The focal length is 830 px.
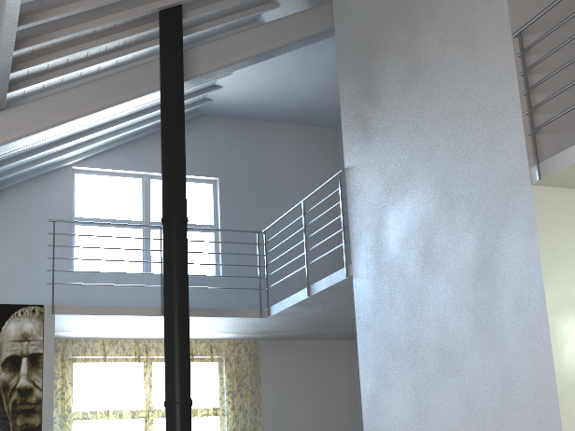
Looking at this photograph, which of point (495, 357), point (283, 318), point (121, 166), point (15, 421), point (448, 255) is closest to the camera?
point (495, 357)

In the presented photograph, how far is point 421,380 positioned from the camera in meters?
6.43

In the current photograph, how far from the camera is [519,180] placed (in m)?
5.48

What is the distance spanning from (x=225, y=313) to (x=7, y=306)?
2402 mm

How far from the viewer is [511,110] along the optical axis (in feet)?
18.4

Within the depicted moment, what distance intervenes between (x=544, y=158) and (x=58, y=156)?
22.5 feet

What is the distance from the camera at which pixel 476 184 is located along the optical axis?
5923 millimetres

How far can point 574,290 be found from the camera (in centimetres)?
525

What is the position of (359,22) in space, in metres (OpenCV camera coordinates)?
(0.68, -1.80, 7.87)

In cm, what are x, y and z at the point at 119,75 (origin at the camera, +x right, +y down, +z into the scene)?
(-164, -137, 817)

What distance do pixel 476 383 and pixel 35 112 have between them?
4.69 meters

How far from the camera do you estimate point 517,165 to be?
18.1 ft

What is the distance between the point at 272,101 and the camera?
1176cm

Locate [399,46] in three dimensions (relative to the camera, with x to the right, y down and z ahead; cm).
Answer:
(95, -143, 711)

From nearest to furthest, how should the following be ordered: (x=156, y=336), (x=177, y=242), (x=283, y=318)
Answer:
1. (x=177, y=242)
2. (x=283, y=318)
3. (x=156, y=336)

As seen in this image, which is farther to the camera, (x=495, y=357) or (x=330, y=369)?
(x=330, y=369)

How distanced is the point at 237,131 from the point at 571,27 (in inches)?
270

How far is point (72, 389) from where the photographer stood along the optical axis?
1523 centimetres

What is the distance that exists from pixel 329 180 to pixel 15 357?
147 inches

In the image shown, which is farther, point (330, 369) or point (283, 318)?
point (330, 369)

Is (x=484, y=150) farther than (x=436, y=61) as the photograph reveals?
No

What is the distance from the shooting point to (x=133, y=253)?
11.2m

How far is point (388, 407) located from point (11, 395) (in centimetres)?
402
